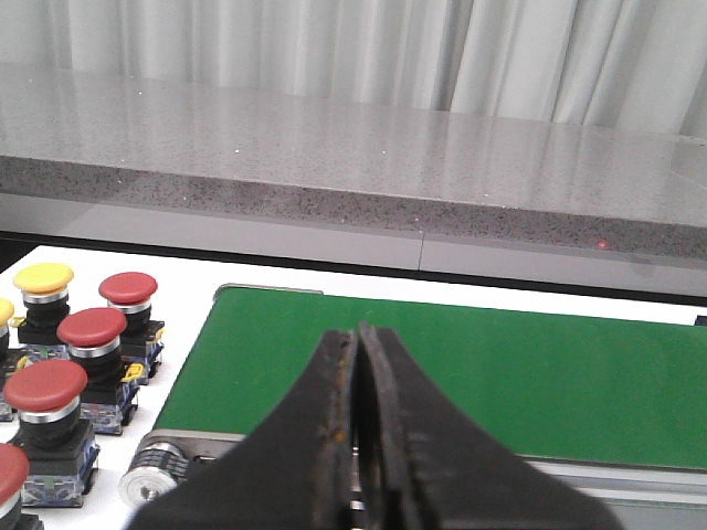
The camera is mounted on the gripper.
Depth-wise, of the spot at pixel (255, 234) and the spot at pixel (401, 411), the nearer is the spot at pixel (401, 411).
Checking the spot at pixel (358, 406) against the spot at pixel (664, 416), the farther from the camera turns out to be the spot at pixel (664, 416).
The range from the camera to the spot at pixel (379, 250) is 595 millimeters.
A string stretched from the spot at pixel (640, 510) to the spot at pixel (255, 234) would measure 423 millimeters.
